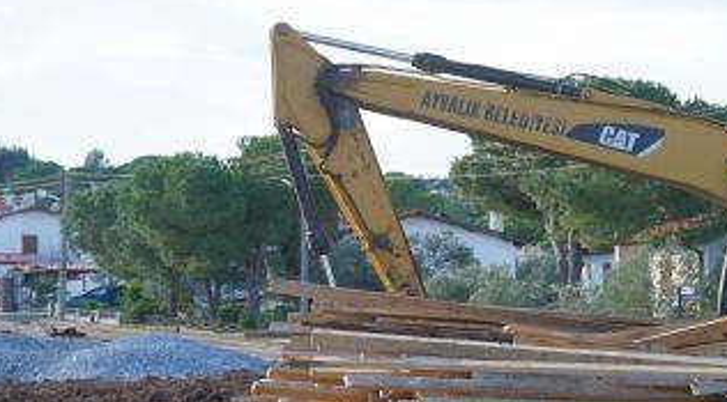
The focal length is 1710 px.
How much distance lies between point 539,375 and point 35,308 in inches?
2320

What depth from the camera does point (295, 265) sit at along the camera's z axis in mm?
51637

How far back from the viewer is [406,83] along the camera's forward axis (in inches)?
549

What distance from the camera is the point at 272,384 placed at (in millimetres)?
10684

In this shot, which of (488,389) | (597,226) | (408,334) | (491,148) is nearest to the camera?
(488,389)

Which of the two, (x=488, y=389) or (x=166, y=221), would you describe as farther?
(x=166, y=221)

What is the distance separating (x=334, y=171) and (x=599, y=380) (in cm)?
503

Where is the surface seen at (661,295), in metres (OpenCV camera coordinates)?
(5.70, 1.80, 32.46)

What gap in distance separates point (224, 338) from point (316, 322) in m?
27.8

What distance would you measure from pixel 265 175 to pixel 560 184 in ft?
43.0

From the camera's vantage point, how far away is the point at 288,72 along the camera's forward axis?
13995 millimetres

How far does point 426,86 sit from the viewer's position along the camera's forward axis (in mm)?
13949

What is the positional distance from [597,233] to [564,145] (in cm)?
2750

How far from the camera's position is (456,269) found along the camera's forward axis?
46459 mm

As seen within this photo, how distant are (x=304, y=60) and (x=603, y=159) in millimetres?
2576

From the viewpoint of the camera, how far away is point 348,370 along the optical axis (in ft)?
32.2

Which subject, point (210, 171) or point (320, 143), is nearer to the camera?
point (320, 143)

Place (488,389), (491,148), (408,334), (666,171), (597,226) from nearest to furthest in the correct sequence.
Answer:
(488,389) < (408,334) < (666,171) < (597,226) < (491,148)

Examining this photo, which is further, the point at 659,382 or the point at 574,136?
the point at 574,136

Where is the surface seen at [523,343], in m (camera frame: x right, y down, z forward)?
(1.05, 0.93, 11.12)

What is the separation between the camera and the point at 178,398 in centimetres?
1665

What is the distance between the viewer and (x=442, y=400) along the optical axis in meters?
9.01

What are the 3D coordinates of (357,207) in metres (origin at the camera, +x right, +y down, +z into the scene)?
(-0.05, 0.06, 14.03)
